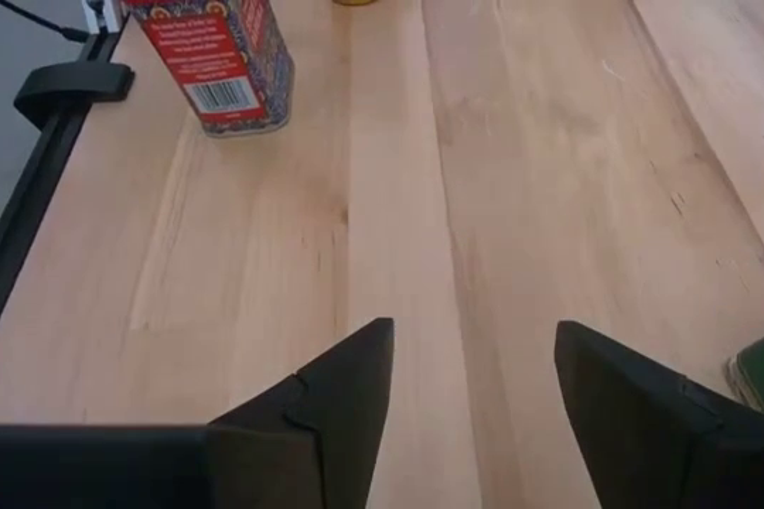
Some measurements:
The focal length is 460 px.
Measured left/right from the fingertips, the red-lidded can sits 110 mm to the left.
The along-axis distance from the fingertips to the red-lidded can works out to 124 mm.
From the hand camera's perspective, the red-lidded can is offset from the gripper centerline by 75 mm up.
